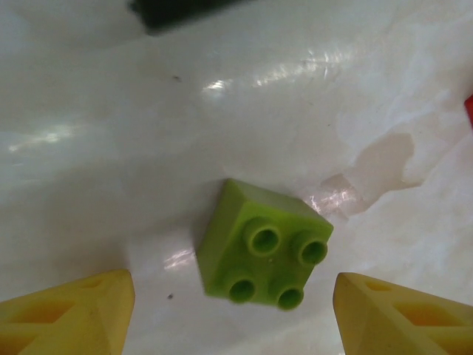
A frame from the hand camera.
Q: side-to-side offset of the small lime brick at (261, 248) from fingertips
Reply in plain English.
A: Something like 0.008 m right.
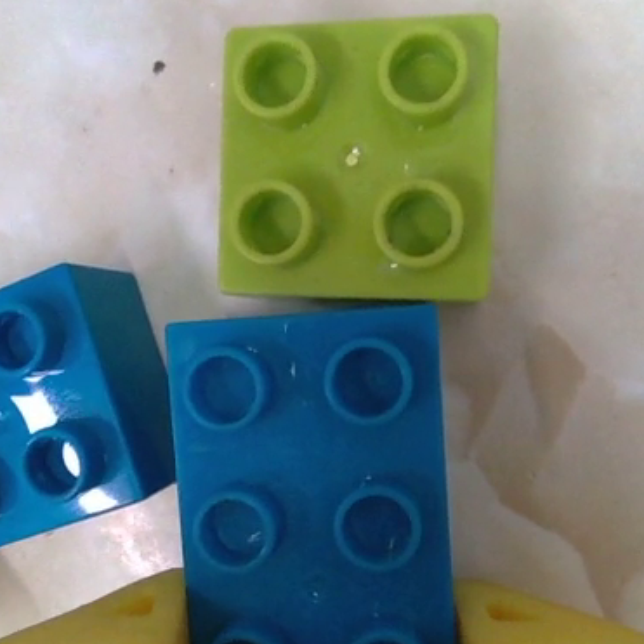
Q: side-to-side offset of the lime brick at (358, 125) from fingertips
Reply in plain English.
A: Something like 0.004 m right.
